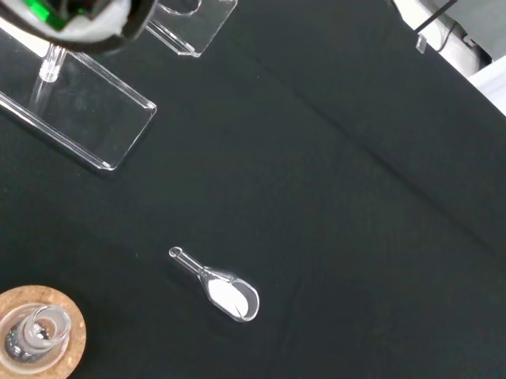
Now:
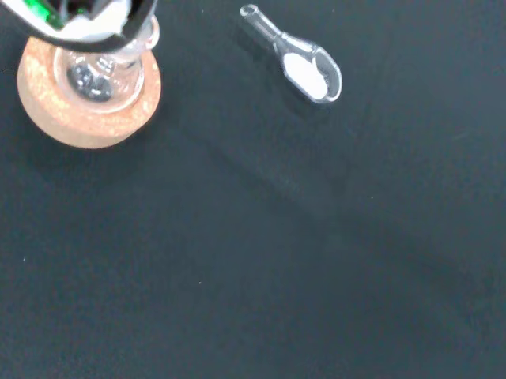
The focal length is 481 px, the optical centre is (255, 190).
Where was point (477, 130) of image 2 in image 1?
[400, 322]
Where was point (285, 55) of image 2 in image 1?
[209, 282]
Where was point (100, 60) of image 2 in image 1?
[27, 341]
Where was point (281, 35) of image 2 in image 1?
[204, 269]
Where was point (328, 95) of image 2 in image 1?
[248, 313]
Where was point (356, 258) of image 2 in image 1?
out of view
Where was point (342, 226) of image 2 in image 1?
out of view
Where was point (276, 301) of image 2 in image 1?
out of view
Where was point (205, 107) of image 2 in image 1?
[132, 341]
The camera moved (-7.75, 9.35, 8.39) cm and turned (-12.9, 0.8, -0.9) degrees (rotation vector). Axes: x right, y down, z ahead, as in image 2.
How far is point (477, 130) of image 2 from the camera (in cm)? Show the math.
In image 1: (400, 322)
Lens distortion: small
Corrected for the turn = (400, 322) rotated by (12.9, -0.8, 0.9) degrees = (387, 212)
Parallax in x = 387 - 477 = -90 px
Pixels from centre = 387 - 255 = 132 px
Depth = (focal length × move right - pixels from centre × move ahead) / parallax = (481 × (-7.75) - 132 × 8.39) / (-90) = (-3727.75 - 1107.48) / (-90) = -4835.23 / (-90) = 53.7 cm
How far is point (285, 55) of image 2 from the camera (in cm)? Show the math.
In image 1: (209, 282)
Lens distortion: small
Corrected for the turn = (209, 282) rotated by (12.9, -0.8, 0.9) degrees = (202, 172)
Parallax in y = 172 - 55 = 117 px
Pixels from centre = 172 - 190 = -18 px
Depth = (focal length × move down - pixels from centre × move ahead) / parallax = (481 × 9.35 - (-18) × 8.39) / 117 = (4497.35 - (-151.02)) / 117 = 4648.37 / 117 = 39.7 cm
